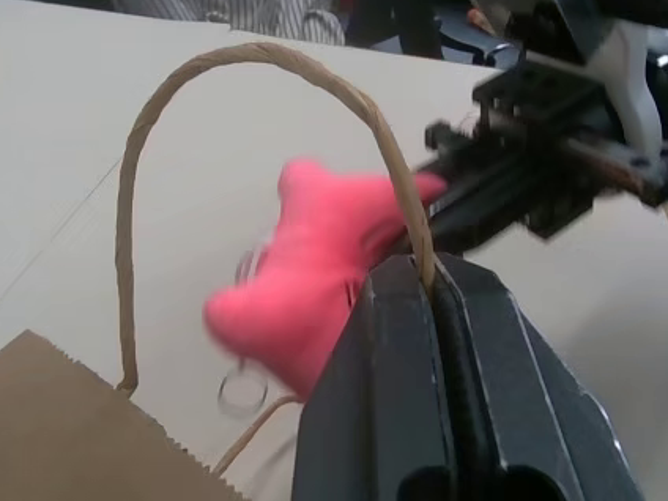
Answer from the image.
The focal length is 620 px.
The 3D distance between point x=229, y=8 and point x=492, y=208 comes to 84.9 cm.
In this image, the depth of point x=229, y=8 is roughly 94.1 cm.
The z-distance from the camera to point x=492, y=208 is 20.0 cm.
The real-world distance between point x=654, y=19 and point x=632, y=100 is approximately 3.6 cm.
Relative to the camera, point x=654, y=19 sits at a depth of 16.7 cm.
